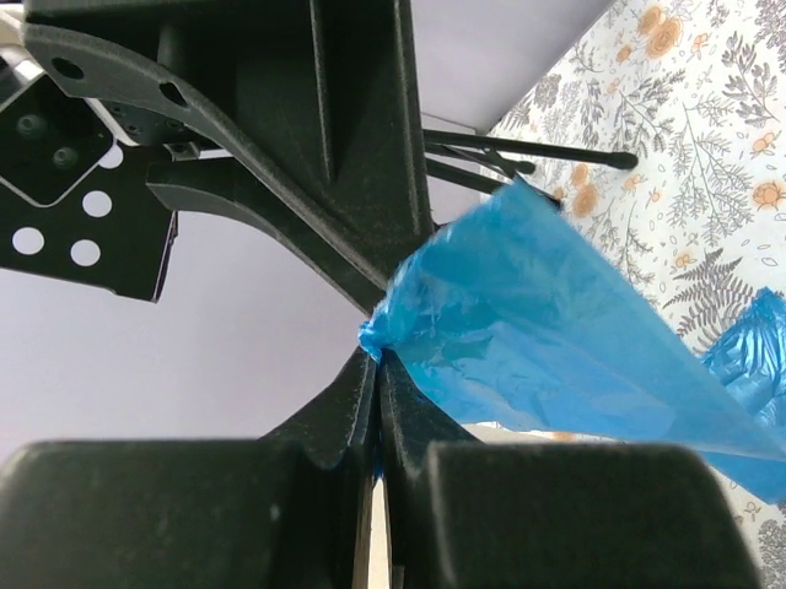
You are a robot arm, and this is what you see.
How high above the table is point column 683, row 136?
Measured up from the table, point column 683, row 136 is at 0.000 metres.
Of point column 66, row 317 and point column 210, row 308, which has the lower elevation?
The one that's lower is point column 210, row 308.
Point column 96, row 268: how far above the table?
Relative to the table, the height of point column 96, row 268 is 0.484 metres.
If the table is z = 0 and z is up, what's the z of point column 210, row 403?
Relative to the table, the height of point column 210, row 403 is 0.367 metres.
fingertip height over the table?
The fingertips are 0.333 metres off the table.
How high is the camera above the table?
The camera is 0.383 metres above the table.
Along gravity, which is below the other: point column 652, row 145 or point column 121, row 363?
The one that's lower is point column 652, row 145.
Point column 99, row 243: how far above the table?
Point column 99, row 243 is 0.486 metres above the table.
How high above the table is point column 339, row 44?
Point column 339, row 44 is 0.366 metres above the table.
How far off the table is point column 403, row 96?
Point column 403, row 96 is 0.349 metres above the table.
